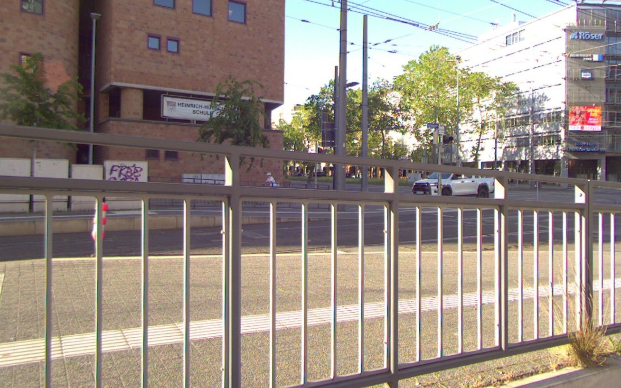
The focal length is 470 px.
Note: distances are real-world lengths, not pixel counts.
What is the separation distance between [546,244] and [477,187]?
1746 centimetres

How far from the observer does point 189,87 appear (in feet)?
98.9

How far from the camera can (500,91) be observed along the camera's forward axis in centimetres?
6444

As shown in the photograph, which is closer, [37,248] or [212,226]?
[37,248]

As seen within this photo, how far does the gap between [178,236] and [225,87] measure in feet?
58.0

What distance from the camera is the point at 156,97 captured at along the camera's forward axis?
33195 mm

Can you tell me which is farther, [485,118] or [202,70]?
[485,118]

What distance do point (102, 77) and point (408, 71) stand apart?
5308 centimetres

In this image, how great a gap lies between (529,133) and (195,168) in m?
53.3

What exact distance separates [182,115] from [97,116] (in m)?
5.54

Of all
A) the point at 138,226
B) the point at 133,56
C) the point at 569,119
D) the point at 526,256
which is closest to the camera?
the point at 526,256

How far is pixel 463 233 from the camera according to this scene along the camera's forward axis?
10.8 m

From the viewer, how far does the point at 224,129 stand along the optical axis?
2573 cm

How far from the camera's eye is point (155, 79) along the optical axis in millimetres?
28832

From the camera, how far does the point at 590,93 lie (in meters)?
65.1

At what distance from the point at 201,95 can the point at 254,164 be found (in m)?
5.95

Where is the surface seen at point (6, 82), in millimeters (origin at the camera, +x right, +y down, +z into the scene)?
(-16295, -5746, 24409)

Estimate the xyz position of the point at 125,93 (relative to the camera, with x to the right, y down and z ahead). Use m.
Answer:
(-11.39, -5.93, 28.26)

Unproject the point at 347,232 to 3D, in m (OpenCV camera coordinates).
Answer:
(0.83, 0.82, 10.64)

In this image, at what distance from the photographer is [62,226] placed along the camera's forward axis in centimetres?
1005

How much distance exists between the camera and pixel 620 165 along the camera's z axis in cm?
6886

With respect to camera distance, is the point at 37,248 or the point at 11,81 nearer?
the point at 37,248

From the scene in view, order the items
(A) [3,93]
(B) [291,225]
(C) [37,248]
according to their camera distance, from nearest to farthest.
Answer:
1. (C) [37,248]
2. (B) [291,225]
3. (A) [3,93]
